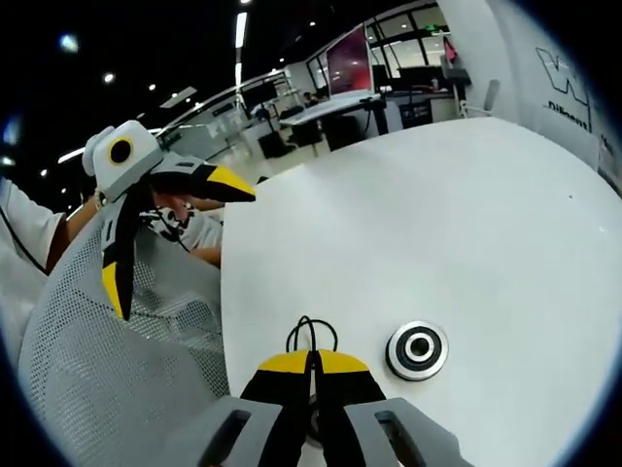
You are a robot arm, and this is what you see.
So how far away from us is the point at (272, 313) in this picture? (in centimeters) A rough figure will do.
19 cm

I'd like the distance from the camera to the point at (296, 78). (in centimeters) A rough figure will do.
313 cm

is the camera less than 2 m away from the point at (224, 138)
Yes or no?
no

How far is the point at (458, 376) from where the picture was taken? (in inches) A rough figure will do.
4 in

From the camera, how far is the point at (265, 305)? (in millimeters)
200 mm

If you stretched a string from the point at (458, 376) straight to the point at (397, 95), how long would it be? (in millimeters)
1948 mm

